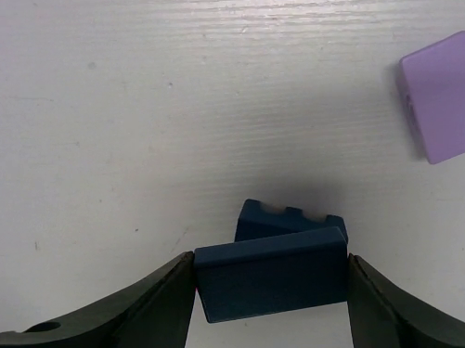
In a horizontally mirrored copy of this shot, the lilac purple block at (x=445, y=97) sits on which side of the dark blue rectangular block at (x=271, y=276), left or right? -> Left.
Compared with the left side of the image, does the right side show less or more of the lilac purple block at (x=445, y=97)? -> More.
